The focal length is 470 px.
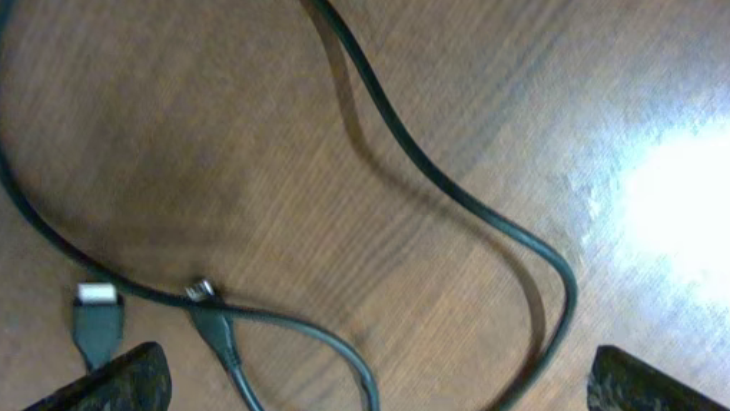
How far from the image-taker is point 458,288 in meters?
0.225

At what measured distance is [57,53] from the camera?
0.694 feet

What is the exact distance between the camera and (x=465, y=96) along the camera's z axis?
0.682 ft

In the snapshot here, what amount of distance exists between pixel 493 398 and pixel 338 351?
82 mm

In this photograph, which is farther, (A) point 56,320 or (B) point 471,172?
(A) point 56,320

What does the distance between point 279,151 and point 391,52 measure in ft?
0.222

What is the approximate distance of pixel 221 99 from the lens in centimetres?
21.2

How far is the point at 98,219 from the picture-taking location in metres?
0.225

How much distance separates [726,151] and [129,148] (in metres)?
0.277

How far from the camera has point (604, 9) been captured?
19.9cm

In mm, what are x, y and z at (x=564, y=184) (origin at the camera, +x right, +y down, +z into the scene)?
(93, -10, 213)

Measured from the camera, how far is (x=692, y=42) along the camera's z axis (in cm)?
20.0

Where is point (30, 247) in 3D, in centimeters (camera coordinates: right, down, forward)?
(-16.1, 2.0, 22.9)

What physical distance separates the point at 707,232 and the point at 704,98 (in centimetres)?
6.4

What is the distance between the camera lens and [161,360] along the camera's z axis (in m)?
0.096

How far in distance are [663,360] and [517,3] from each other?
0.618ft

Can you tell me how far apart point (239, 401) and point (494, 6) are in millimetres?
226

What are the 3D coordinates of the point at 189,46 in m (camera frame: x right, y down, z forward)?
(-0.078, -0.071, 0.208)

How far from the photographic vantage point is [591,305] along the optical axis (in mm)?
224

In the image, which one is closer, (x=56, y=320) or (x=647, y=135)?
(x=647, y=135)
